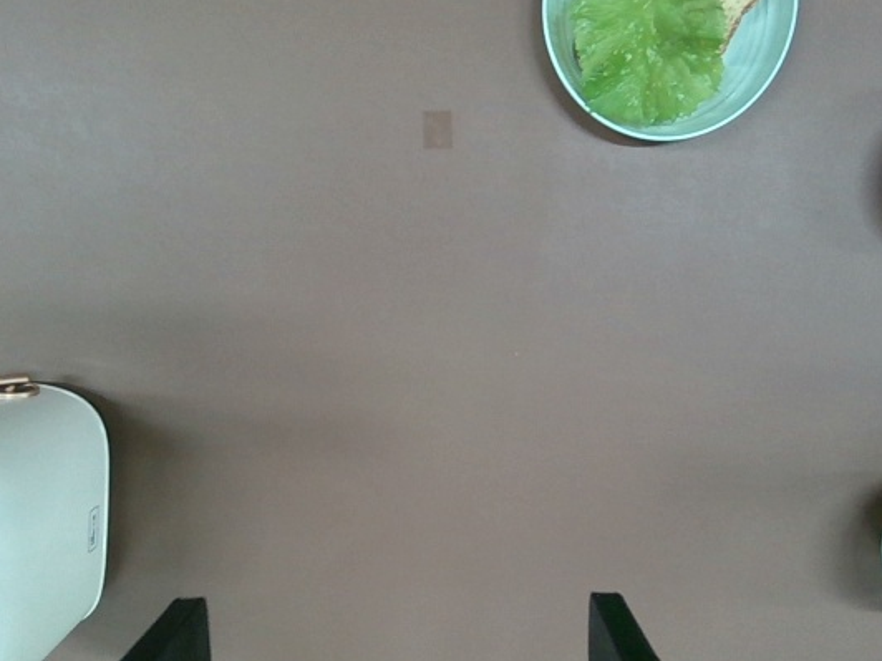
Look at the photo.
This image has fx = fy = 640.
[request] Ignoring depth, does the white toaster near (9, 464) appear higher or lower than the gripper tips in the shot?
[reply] Higher.
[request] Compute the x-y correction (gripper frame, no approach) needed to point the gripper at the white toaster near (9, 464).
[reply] 29.8 cm left, 3.4 cm down.
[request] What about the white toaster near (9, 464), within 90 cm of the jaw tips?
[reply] Yes.
